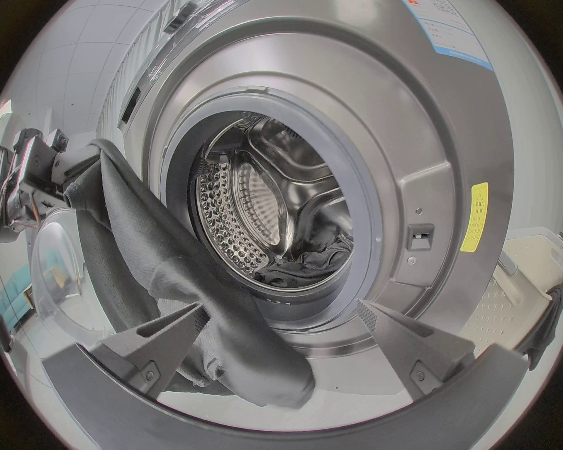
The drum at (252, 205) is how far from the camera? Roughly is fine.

51 cm

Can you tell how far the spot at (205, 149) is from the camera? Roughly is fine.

22 cm

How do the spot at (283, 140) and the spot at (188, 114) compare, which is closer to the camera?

the spot at (188, 114)

